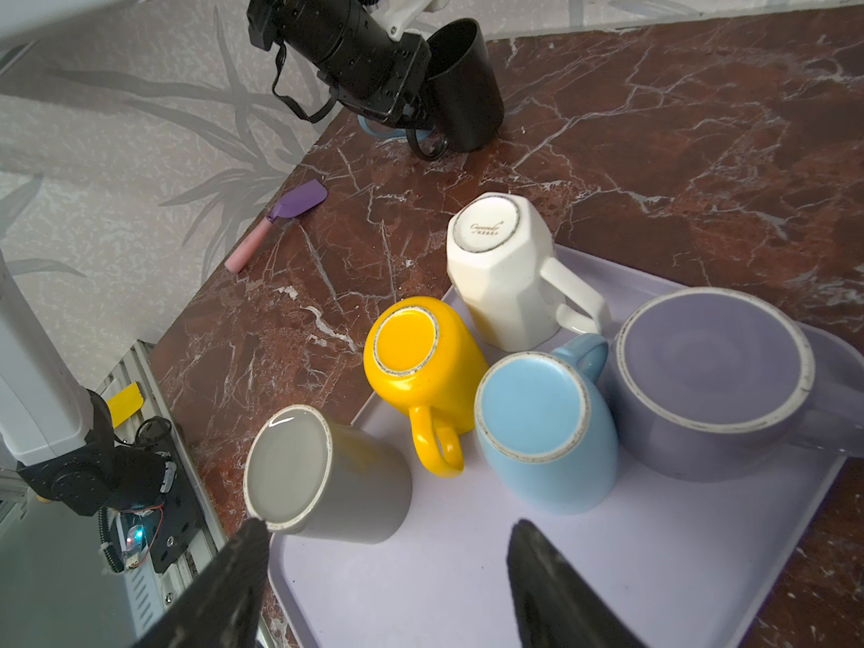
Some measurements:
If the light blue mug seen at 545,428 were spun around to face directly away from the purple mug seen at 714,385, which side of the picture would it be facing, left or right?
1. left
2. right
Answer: 1
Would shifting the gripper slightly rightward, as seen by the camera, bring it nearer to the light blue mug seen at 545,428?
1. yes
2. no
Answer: 1
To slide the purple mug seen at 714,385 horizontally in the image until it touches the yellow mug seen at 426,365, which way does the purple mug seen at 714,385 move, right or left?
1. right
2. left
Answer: 2
